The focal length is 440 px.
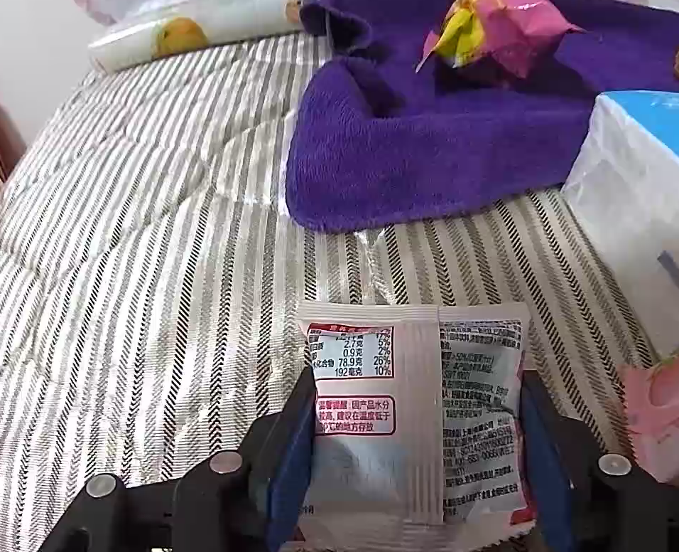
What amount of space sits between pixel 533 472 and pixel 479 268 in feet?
0.28

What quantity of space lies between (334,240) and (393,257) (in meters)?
0.02

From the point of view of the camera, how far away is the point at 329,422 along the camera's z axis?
100 mm

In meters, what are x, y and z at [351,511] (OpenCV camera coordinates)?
(0.001, 0.055, 0.093)

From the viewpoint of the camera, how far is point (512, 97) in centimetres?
21.9

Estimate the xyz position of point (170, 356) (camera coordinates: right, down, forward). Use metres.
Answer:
(-0.060, 0.028, 0.144)

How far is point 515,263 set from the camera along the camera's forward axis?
0.497 feet

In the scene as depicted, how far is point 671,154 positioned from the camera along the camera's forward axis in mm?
99

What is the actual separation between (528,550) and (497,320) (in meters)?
0.06

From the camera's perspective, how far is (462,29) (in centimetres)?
18.7

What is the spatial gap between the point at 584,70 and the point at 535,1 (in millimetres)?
109

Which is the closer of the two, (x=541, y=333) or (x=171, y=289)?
(x=541, y=333)

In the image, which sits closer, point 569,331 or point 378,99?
point 569,331

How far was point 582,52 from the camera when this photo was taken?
0.847 ft

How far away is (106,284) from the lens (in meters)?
0.17

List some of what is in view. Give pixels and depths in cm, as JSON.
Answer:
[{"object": "purple towel", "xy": [413, 154], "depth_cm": 15.1}, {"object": "white snack packet", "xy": [413, 425], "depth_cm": 9.6}, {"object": "pink-and-yellow triangular snack pack", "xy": [501, 26], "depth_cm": 17.7}]

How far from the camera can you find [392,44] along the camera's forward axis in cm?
27.2

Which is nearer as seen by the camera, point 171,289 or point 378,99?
point 171,289
